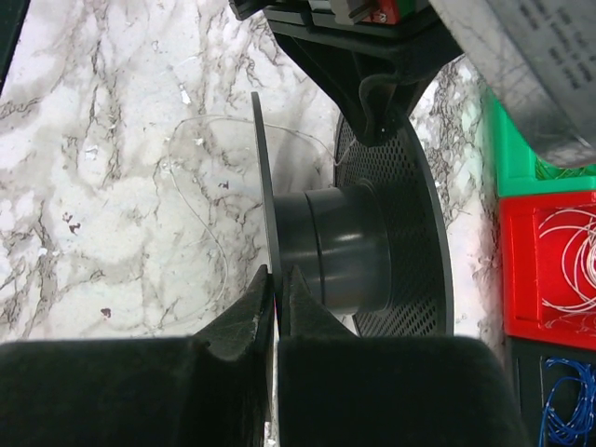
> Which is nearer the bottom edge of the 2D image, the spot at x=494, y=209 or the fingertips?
the fingertips
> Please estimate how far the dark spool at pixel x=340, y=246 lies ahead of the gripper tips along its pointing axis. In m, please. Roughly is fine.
0.03
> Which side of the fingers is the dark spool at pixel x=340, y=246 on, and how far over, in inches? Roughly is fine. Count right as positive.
1
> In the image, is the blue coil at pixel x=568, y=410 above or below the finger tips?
below
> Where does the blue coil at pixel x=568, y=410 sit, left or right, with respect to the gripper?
right
